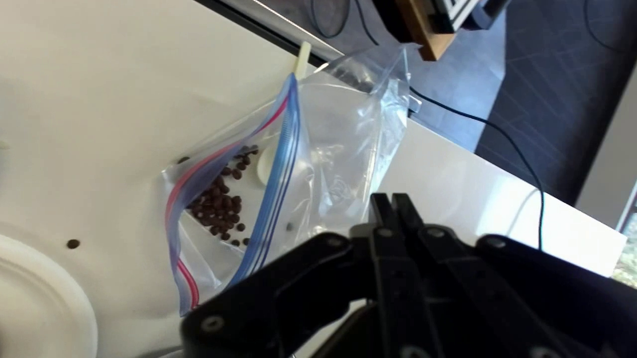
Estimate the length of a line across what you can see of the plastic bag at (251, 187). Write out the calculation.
Physical size ≈ 24.7 cm
Opposite edges: (166, 230), (407, 109)
Size in the image = sqrt((407 - 166)^2 + (230 - 109)^2) = 270 px
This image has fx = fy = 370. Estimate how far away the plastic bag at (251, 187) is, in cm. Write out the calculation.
Distance = focal length * physical size / size in the image = 370 * 24.7 / 270 = 33.8 cm
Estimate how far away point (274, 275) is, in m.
0.103
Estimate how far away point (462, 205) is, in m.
0.653
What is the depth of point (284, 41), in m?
0.358
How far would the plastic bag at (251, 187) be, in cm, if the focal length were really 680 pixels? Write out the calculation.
Distance = focal length * physical size / size in the image = 680 * 24.7 / 270 = 62.2 cm
